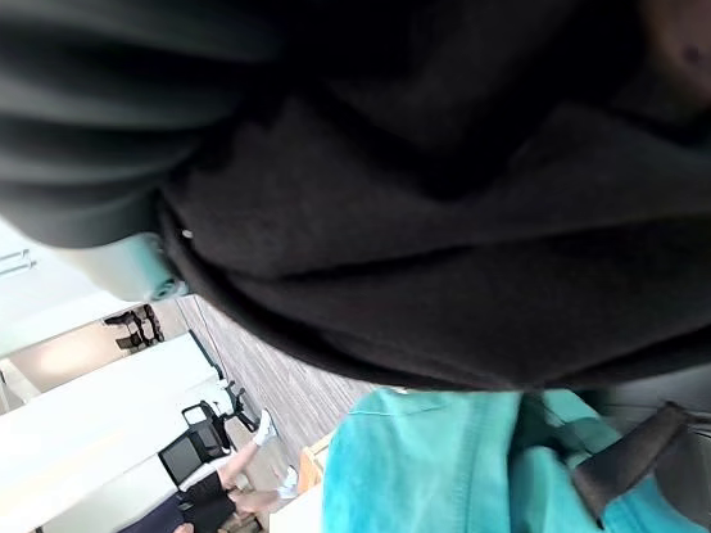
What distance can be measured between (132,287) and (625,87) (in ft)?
0.325

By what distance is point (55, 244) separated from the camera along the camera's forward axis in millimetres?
74

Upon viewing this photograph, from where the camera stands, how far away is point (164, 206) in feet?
0.240

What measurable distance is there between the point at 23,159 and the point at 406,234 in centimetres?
5.5

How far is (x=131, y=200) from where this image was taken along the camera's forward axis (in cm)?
7.1

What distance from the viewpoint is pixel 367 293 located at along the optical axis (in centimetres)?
6.9

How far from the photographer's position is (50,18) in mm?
41

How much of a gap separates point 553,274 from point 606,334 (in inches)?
0.59

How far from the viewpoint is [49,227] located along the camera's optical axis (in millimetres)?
70

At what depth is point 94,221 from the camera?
0.072 m

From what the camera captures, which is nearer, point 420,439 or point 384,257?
point 384,257

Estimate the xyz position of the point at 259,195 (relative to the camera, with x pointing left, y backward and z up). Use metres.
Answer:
(0.015, -0.064, 0.011)

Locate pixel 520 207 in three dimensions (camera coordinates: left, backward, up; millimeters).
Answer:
(-24, -57, 9)

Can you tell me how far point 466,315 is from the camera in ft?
0.219

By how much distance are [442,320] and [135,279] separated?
0.066 metres

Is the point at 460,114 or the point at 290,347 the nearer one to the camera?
the point at 460,114

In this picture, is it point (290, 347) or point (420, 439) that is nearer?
point (290, 347)

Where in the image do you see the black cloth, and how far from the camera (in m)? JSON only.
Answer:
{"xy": [471, 218], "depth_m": 0.058}
